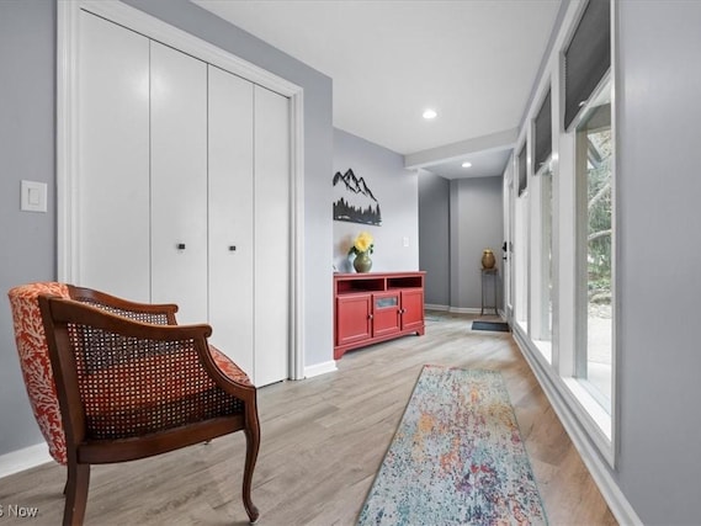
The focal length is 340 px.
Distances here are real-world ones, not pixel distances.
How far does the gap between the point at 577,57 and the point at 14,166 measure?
8.57 ft

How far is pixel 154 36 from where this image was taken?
1.85 metres

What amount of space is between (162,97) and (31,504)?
1859 mm

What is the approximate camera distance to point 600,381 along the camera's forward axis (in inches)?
65.6

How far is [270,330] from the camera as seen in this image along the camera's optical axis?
7.88ft

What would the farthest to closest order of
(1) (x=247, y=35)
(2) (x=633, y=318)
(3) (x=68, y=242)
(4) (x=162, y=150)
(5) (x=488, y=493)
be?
1. (1) (x=247, y=35)
2. (4) (x=162, y=150)
3. (3) (x=68, y=242)
4. (5) (x=488, y=493)
5. (2) (x=633, y=318)

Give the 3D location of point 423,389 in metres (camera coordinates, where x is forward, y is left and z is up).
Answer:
(2.21, -0.48, -0.83)

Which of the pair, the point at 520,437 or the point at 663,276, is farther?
the point at 520,437

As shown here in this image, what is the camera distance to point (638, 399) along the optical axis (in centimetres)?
97

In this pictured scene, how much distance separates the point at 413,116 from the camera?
137 inches

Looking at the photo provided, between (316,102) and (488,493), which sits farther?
(316,102)

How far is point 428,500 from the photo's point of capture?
1.16 m

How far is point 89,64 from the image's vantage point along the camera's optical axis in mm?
1647

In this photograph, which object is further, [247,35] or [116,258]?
[247,35]

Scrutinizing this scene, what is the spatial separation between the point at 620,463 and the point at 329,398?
147 centimetres

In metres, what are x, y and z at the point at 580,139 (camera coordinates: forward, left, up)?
(1.85, -1.29, 0.69)

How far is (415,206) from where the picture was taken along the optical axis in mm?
4899

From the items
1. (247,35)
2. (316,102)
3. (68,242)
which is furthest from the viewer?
(316,102)

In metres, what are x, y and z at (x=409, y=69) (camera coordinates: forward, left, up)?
(2.62, -0.46, 1.50)

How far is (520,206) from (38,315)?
13.5 ft

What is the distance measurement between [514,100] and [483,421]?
2785 millimetres

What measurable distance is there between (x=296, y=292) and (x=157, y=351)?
149cm

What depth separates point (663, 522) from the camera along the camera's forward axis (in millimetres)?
828
